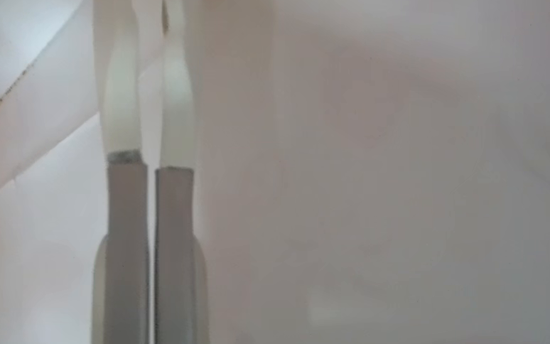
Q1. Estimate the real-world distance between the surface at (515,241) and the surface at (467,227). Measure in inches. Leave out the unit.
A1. 0.4

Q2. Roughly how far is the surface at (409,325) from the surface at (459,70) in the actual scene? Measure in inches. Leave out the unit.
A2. 2.6

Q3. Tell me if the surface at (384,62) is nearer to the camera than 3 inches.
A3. no

